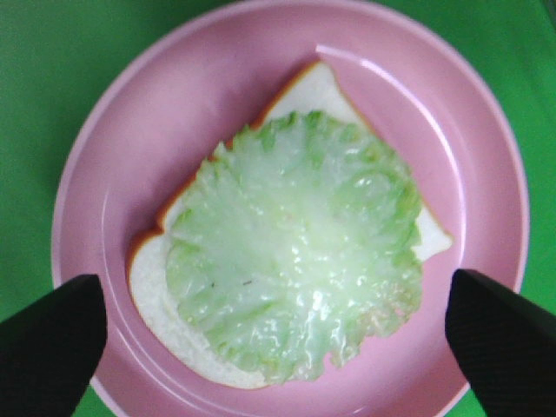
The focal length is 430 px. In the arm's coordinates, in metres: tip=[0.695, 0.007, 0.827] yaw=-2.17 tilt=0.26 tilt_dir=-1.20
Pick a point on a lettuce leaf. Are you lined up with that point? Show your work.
Lettuce leaf: at (295, 260)
Spot straight below the gripper: (250, 239)
Gap right in the image ~ 0.020 m
Gap up in the image ~ -0.010 m
Image right, in the arm's axes = (cos(yaw), sin(yaw)) = (cos(-2.17), sin(-2.17)) = (-0.564, -0.826)
Image up, in the arm's axes = (-sin(yaw), cos(yaw)) = (0.826, -0.564)
Move = gap right * image right + gap up * image up = 0.020 * (-0.564, -0.826) + (-0.010) * (0.826, -0.564) = (-0.020, -0.011) m
Target = tip + move = (0.695, 0.007) + (-0.020, -0.011) = (0.675, -0.004) m
Length of the move = sqrt((-0.020)**2 + (-0.011)**2) = 0.023 m
Lined up (within 0.02 m)? 0.023 >= 0.02, so no
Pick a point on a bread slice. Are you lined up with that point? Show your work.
Bread slice: at (321, 86)
Spot straight below the gripper: (250, 239)
Gap right in the image ~ 0.031 m
Gap up in the image ~ 0.066 m
Image right, in the arm's axes = (cos(yaw), sin(yaw)) = (cos(-2.17), sin(-2.17)) = (-0.564, -0.826)
Image up, in the arm's axes = (-sin(yaw), cos(yaw)) = (0.826, -0.564)
Move = gap right * image right + gap up * image up = 0.031 * (-0.564, -0.826) + 0.066 * (0.826, -0.564) = (0.037, -0.063) m
Target = tip + move = (0.695, 0.007) + (0.037, -0.063) = (0.732, -0.056) m
Length of the move = sqrt(0.037**2 + (-0.063)**2) = 0.073 m
Lined up (within 0.02 m)? 0.073 >= 0.02, so no
